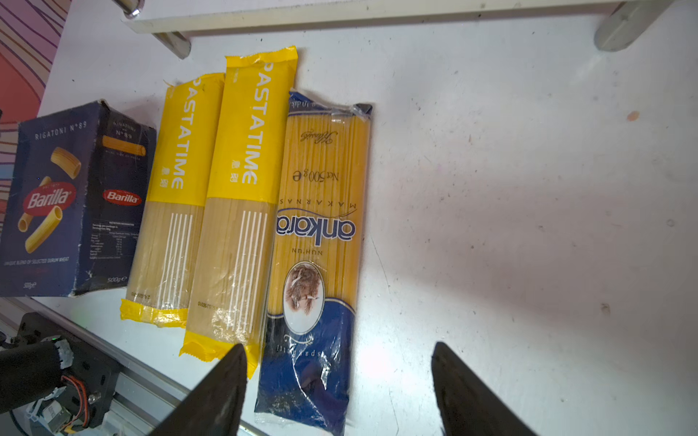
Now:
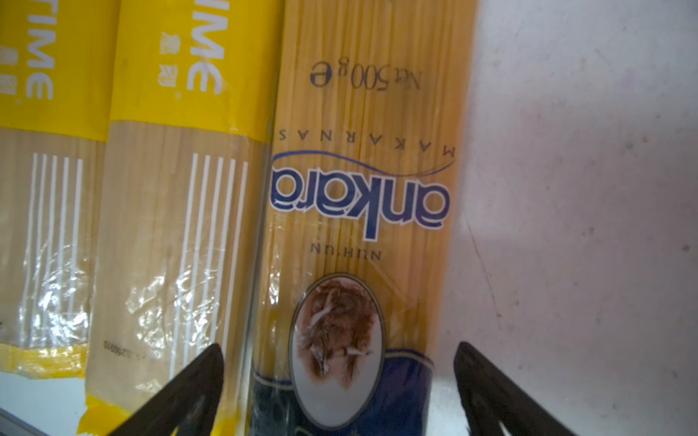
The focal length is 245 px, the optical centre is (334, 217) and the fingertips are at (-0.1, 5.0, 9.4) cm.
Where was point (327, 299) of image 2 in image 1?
[298, 273]
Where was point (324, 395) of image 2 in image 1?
[297, 318]
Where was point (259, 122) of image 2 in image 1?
[273, 195]
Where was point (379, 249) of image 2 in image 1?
[321, 250]
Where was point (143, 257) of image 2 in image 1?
[219, 259]
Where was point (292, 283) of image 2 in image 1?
[284, 267]
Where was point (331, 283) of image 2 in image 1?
[300, 266]
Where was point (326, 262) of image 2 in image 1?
[299, 257]
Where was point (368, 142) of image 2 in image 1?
[316, 203]
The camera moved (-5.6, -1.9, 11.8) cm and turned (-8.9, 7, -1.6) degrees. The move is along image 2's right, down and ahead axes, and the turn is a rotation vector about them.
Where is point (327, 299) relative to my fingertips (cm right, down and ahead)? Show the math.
In image 1: (298, 273)
Lens distortion: small
Without the rotation = (298, 273) rotated by (8.9, -7, 1.6) degrees = (267, 233)
Shift in y = 233 - 299 = -66 px
Pixels from centre = 233 - 217 = 16 px
Depth = (focal length × move down - pixels from centre × move ahead) / shift = (245 × (-1.9) - 16 × 11.8) / (-66) = (-465.5 - 188.8) / (-66) = -654.3 / (-66) = 9.9 cm
Right of the camera ≈ -0.3 cm
Down from the camera ≈ 3.1 cm
From the fingertips = (right, down, depth) - fingertips = (-0.3, 3.1, 9.9) - (-0.1, 5.0, 9.4) = (-0.2, -1.9, 0.5) cm
Between the fingers? maybe
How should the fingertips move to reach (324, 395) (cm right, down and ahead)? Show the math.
In image 1: (297, 318)
Lens distortion: small
Without the rotation = (297, 318) rotated by (8.9, -7, 1.6) degrees = (266, 276)
Shift in y = 276 - 395 = -119 px
Pixels from centre = 276 - 217 = 59 px
Depth = (focal length × move down - pixels from centre × move ahead) / shift = (245 × (-1.9) - 59 × 11.8) / (-119) = (-465.5 - 696.2) / (-119) = -1161.7 / (-119) = 9.8 cm
Right of the camera ≈ -0.4 cm
Down from the camera ≈ 6.7 cm
From the fingertips = (right, down, depth) - fingertips = (-0.4, 6.7, 9.8) - (-0.1, 5.0, 9.4) = (-0.3, 1.7, 0.4) cm
Between the fingers? maybe
